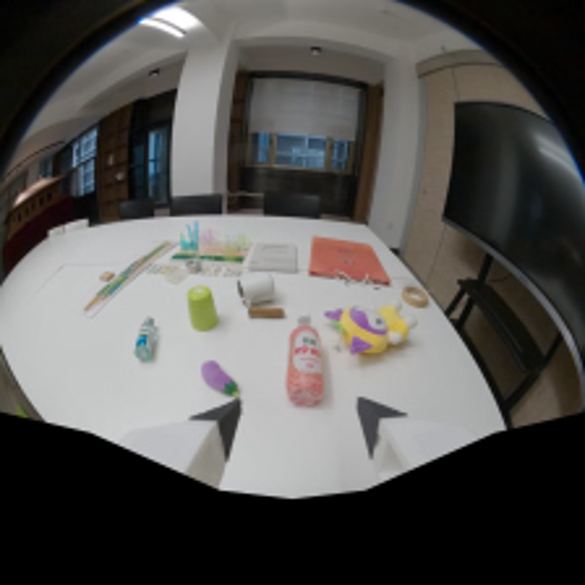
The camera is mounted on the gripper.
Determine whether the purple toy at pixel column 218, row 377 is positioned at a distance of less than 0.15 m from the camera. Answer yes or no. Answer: No.
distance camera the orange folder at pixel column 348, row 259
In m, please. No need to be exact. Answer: 0.89 m.
